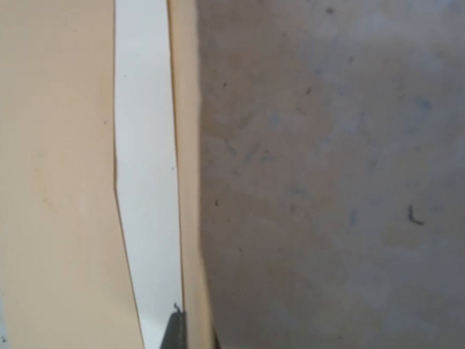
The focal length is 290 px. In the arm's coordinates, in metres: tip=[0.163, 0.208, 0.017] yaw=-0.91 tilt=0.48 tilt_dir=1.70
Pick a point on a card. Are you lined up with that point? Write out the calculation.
Card: at (146, 98)
Where the gripper would land: (202, 302)
Offset right in the picture ≈ -0.020 m
Offset up in the picture ≈ 0.064 m
Picture right, in the arm's axes = (cos(yaw), sin(yaw)) = (cos(-0.91), sin(-0.91)) = (0.614, -0.790)
Picture up, in the arm's axes = (-sin(yaw), cos(yaw)) = (0.790, 0.614)
Move = offset right × picture right + offset up × picture up = -0.020 × (0.614, -0.790) + 0.064 × (0.790, 0.614) = (0.038, 0.055) m
Goal = tip + move = (0.163, 0.208) + (0.038, 0.055) = (0.201, 0.263) m
Length of the move = √(0.038² + 0.055²) = 0.067 m
Lined up (within 0.02 m)? 0.067 ≥ 0.02, so no
